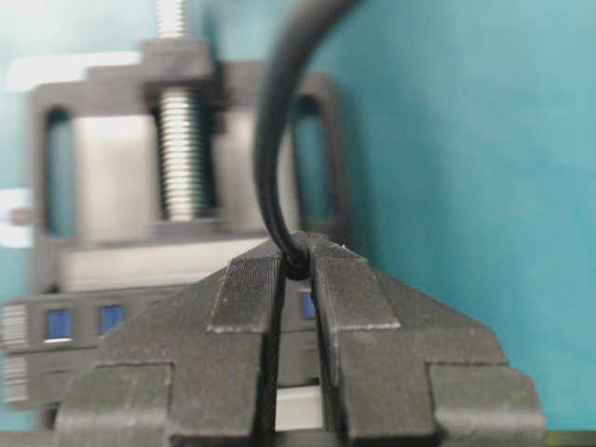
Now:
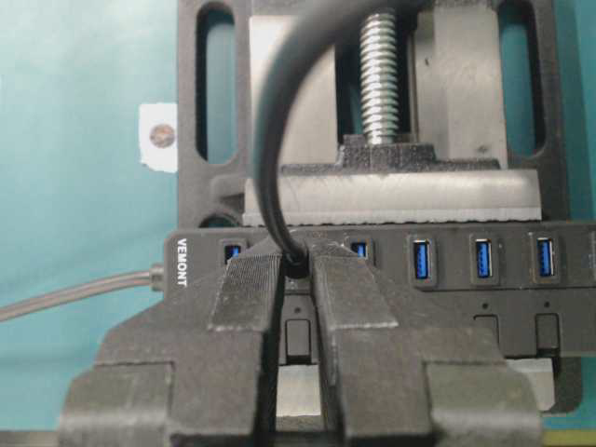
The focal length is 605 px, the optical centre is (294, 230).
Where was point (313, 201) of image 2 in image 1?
[128, 269]
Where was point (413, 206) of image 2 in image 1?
[210, 268]
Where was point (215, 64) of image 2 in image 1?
[60, 155]
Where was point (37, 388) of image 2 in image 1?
out of view
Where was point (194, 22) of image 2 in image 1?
[39, 122]
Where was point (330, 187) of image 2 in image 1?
[142, 257]
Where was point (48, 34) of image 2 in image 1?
out of view
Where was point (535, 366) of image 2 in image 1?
[308, 389]
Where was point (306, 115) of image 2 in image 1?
[131, 197]
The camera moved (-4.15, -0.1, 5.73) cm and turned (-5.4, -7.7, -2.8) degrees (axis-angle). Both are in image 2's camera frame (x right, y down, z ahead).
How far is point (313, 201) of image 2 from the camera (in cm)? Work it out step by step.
Match in image 1: (128, 269)
Lens distortion: small
Corrected for the turn = (128, 269) rotated by (5.4, 7.7, 2.8) degrees = (213, 206)
Disparity in x = 213 - 313 = -100 px
Pixels from centre = 213 - 294 = -81 px
Depth = (focal length × move right - pixels from centre × move ahead) / disparity = (605 × (-4.15) - (-81) × 5.73) / (-100) = (-2510.75 - (-464.13)) / (-100) = -2046.62 / (-100) = 20.5 cm
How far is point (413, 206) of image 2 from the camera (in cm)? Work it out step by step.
Match in image 1: (210, 268)
Lens distortion: small
Corrected for the turn = (210, 268) rotated by (5.4, 7.7, 2.8) degrees = (292, 209)
Disparity in x = 292 - 413 = -121 px
Pixels from centre = 292 - 294 = -2 px
Depth = (focal length × move right - pixels from centre × move ahead) / disparity = (605 × (-4.15) - (-2) × 5.73) / (-121) = (-2510.75 - (-11.46)) / (-121) = -2499.29 / (-121) = 20.7 cm
